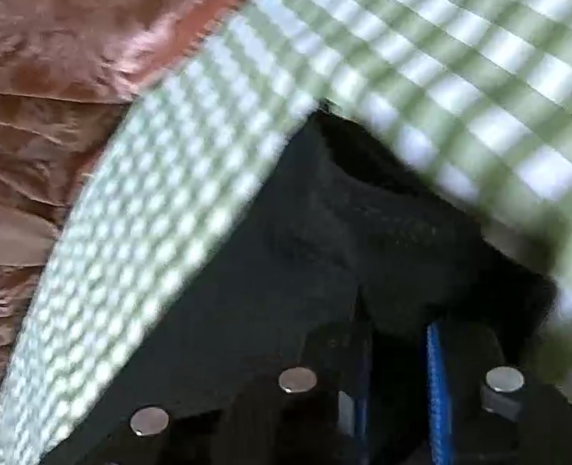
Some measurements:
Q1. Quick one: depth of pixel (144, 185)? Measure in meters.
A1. Looks like 0.399 meters.

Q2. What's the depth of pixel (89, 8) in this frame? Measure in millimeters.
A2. The depth is 368 millimeters.

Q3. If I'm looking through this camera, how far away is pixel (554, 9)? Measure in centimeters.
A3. Pixel (554, 9) sits about 15.1 centimeters away.

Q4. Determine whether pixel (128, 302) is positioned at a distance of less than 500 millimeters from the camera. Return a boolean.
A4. True

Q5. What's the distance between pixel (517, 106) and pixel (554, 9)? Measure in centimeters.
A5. Best guess: 4.5 centimeters.

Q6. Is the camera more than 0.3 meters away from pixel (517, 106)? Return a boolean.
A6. False

